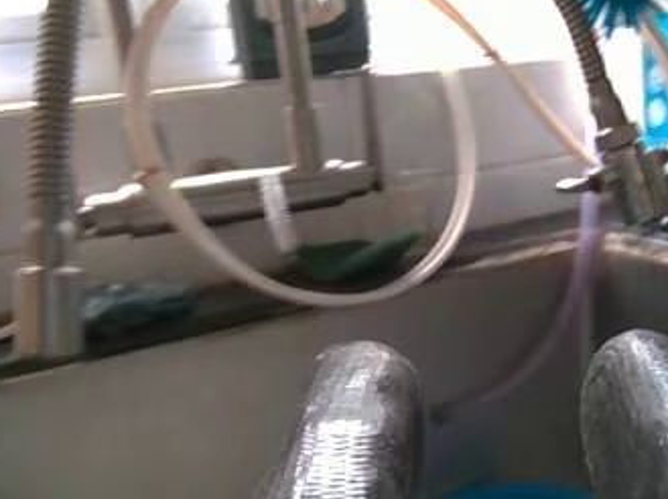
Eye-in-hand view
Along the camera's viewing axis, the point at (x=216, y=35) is 21.8 in out.
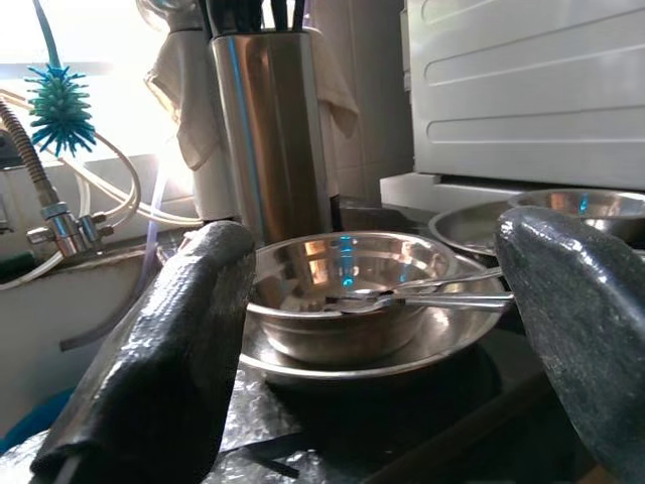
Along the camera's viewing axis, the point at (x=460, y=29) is 20.7 in out.
